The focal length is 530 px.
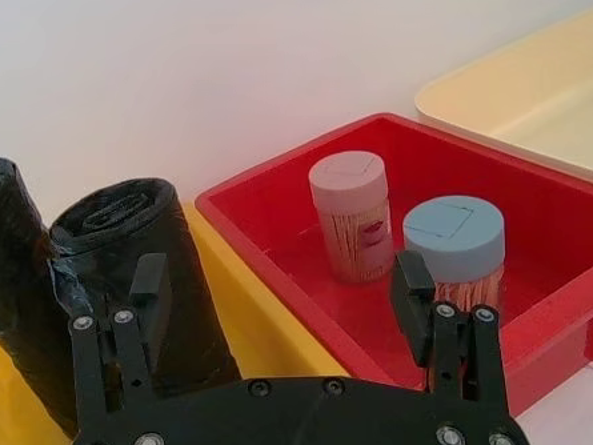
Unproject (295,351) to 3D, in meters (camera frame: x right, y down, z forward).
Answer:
(-0.001, 0.065, 0.267)

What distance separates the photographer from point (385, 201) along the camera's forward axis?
37.5cm

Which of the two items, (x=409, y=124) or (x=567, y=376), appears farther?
(x=409, y=124)

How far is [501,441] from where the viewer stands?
4.38 inches

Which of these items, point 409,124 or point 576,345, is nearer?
point 576,345

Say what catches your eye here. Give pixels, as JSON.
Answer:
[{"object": "garbage bag", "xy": [123, 225]}]

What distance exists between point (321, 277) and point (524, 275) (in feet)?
0.472

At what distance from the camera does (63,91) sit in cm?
38.7

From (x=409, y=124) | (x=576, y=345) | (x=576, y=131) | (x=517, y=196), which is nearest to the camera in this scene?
(x=576, y=345)

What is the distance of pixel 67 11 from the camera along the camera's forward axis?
37.0 centimetres

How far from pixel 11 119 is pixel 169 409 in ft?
1.101

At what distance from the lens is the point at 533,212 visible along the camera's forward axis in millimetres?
359

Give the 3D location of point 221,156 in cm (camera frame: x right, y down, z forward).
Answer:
(-6.8, -6.0, 47.6)

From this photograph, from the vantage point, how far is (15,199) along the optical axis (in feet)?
0.795

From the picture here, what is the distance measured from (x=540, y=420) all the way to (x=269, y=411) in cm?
22.2

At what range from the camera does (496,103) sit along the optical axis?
1.825 feet

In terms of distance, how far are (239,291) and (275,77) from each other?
233 mm

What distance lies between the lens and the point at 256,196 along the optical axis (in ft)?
1.412
